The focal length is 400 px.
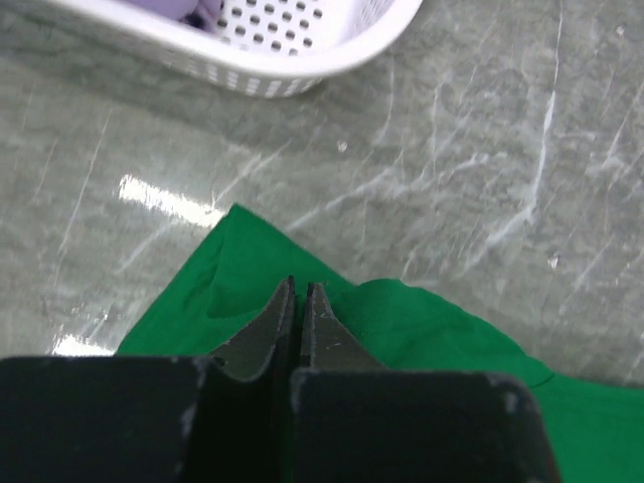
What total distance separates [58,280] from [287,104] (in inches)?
6.83

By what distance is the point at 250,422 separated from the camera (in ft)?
0.170

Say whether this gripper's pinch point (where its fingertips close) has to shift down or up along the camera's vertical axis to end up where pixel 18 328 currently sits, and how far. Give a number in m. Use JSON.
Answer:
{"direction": "down", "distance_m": 0.030}

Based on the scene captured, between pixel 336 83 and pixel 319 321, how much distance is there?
0.205m

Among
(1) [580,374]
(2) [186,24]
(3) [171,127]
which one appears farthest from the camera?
(1) [580,374]

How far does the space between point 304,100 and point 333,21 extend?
0.056 meters

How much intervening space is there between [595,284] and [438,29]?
0.221 meters

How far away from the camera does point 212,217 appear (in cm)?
24.3

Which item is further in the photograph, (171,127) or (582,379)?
(582,379)

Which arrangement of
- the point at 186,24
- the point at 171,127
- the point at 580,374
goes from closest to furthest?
the point at 186,24
the point at 171,127
the point at 580,374

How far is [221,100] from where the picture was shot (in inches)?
9.73

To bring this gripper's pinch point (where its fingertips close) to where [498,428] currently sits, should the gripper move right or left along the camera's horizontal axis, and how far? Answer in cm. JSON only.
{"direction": "right", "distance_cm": 2.0}

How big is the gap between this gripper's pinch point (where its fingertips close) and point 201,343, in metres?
0.094

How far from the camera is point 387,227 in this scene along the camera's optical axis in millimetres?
264

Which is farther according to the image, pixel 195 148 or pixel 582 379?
pixel 582 379

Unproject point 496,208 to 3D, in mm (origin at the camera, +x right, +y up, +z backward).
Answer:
(126, 25, -280)

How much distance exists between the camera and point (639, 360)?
0.975 ft

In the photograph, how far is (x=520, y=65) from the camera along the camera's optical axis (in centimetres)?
29.1

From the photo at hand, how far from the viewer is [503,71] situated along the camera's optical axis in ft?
0.943

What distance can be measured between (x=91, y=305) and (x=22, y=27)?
16.7 centimetres

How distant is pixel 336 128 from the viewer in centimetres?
26.1

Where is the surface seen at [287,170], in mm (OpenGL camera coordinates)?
(-21, 47, -253)

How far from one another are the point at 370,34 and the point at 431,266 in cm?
15.3

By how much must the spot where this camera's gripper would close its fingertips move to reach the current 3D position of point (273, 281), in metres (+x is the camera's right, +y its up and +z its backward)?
(-0.022, -0.004, -0.082)

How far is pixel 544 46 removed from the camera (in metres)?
0.295

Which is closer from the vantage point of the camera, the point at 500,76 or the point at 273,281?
the point at 273,281

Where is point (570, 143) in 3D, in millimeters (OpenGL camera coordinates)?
(189, 76, -295)
